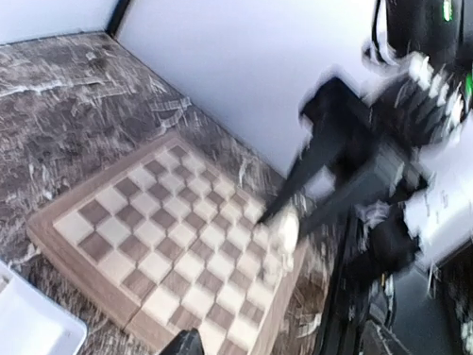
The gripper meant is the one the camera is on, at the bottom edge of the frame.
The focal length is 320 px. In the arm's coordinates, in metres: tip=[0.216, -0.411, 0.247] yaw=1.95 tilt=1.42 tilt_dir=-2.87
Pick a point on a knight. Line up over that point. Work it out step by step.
Knight: pixel (285, 228)
Where the gripper would land: below the picture
Error right in the picture ≈ 0.023 m
Error up in the picture ≈ 0.091 m
Picture right, in the arm's axes = (cos(yaw), sin(yaw)) = (cos(1.95), sin(1.95)) = (-0.370, 0.929)
Picture up, in the arm's axes = (-sin(yaw), cos(yaw)) = (-0.929, -0.370)
Move = error right * picture right + error up * picture up = 0.023 * (-0.370, 0.929) + 0.091 * (-0.929, -0.370) = (-0.093, -0.012) m
Goal = tip + move = (0.216, -0.411) + (-0.093, -0.012) = (0.123, -0.423) m
Distance to move = sqrt((-0.093)^2 + (-0.012)^2) = 0.094 m
Lined up before the move (within 0.02 m)? 0.094 >= 0.02, so no
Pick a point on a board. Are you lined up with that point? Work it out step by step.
Board: pixel (151, 237)
Where the gripper would land: below the picture
Error right in the picture ≈ -0.030 m
Error up in the picture ≈ 0.192 m
Picture right, in the arm's axes = (cos(yaw), sin(yaw)) = (cos(1.95), sin(1.95)) = (-0.370, 0.929)
Picture up, in the arm's axes = (-sin(yaw), cos(yaw)) = (-0.929, -0.370)
Move = error right * picture right + error up * picture up = -0.030 * (-0.370, 0.929) + 0.192 * (-0.929, -0.370) = (-0.167, -0.099) m
Goal = tip + move = (0.216, -0.411) + (-0.167, -0.099) = (0.049, -0.510) m
Distance to move = sqrt((-0.167)^2 + (-0.099)^2) = 0.194 m
Lined up (within 0.02 m)? 0.194 >= 0.02, so no
